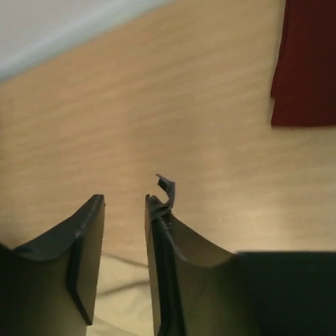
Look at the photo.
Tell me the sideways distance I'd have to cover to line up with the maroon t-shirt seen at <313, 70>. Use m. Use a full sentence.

With respect to the gripper tips, the lateral displacement of the maroon t-shirt seen at <313, 70> is 0.200 m to the right.

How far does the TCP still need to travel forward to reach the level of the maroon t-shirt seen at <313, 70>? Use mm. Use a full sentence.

The along-axis distance from the fingertips to the maroon t-shirt seen at <313, 70> works out to 185 mm.

